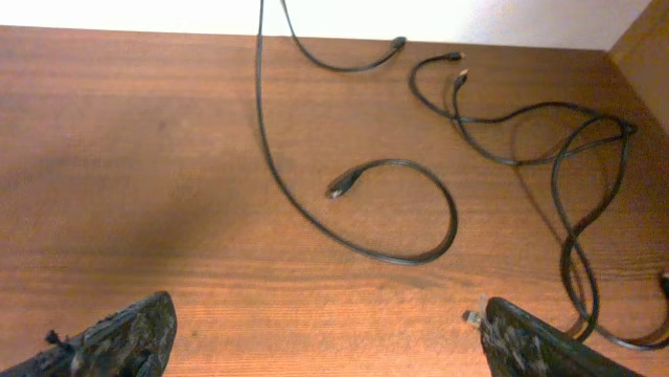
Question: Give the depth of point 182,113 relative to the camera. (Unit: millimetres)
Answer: 457

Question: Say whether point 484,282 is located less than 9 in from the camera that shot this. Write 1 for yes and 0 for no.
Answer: 0

